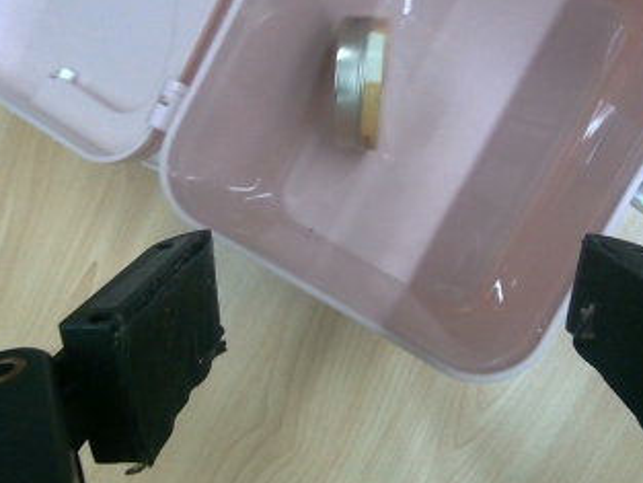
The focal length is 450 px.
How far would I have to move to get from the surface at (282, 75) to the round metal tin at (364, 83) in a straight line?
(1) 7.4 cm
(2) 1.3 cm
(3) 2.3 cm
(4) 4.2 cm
(4) 4.2 cm
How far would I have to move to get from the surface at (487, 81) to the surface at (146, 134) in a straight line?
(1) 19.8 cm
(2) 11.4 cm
(1) 19.8 cm
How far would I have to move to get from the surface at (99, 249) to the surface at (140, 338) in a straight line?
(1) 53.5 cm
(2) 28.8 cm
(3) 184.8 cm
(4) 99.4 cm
(2) 28.8 cm
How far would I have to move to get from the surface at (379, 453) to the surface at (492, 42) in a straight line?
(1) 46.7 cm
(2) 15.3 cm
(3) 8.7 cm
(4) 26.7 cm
(4) 26.7 cm
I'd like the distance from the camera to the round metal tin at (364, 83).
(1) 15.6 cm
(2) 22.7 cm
(2) 22.7 cm
